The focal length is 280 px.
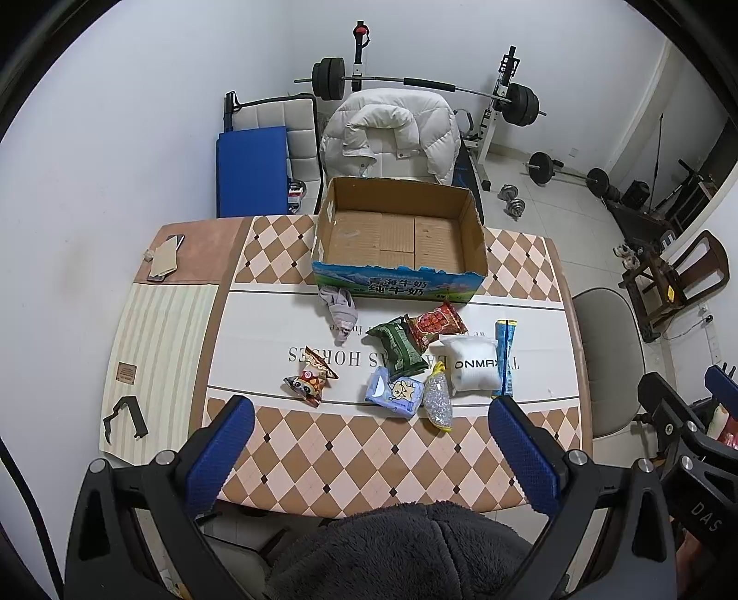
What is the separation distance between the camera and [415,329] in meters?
0.515

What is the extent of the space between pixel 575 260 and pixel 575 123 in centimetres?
126.5

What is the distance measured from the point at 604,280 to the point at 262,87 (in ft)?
7.899

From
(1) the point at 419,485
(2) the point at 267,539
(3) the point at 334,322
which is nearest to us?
(1) the point at 419,485

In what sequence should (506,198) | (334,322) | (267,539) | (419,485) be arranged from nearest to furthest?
(419,485), (334,322), (267,539), (506,198)

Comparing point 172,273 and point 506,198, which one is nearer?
point 172,273

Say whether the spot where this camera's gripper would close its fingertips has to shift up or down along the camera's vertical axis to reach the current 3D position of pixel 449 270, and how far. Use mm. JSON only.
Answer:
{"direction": "up", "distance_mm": 127}

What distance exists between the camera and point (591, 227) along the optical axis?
1680mm

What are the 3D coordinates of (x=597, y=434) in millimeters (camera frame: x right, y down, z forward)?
(529, 283, 452)

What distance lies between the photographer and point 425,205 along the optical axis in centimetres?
63.2

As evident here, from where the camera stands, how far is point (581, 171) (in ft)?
6.149

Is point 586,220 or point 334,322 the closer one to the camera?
point 334,322

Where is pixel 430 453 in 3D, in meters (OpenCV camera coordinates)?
(0.104, 0.243, 0.437)

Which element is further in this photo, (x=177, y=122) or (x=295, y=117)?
(x=295, y=117)

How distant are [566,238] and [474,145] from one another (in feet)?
3.200

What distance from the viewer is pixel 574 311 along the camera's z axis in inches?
22.65

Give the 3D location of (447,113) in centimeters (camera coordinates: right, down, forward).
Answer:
(30.3, -78.0, 87.9)

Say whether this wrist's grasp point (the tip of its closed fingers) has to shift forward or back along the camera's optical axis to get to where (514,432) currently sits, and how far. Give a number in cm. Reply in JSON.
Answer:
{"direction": "back", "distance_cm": 4.3}

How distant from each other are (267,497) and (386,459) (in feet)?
0.717

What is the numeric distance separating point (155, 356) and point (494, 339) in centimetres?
70.7

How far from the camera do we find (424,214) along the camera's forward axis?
0.659 m

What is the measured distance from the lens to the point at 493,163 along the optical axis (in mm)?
1889

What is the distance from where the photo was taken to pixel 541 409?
47.6cm

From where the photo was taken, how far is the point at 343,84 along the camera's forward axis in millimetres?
1299

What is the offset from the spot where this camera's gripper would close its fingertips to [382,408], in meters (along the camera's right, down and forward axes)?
(0.020, 0.129, 0.338)

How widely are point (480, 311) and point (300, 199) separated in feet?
2.835

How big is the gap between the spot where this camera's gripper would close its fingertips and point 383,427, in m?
0.362
